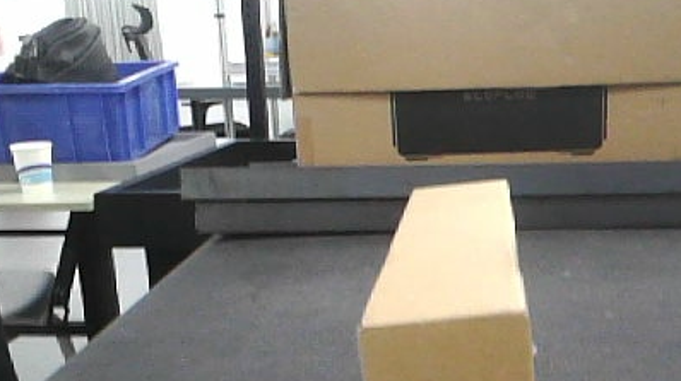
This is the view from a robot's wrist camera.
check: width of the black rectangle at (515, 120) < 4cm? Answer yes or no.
no
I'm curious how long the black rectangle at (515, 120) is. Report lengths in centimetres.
about 23.8cm
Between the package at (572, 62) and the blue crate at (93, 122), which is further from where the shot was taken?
the blue crate
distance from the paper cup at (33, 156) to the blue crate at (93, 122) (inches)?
about 5.5in
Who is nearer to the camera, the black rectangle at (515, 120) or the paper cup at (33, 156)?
the black rectangle
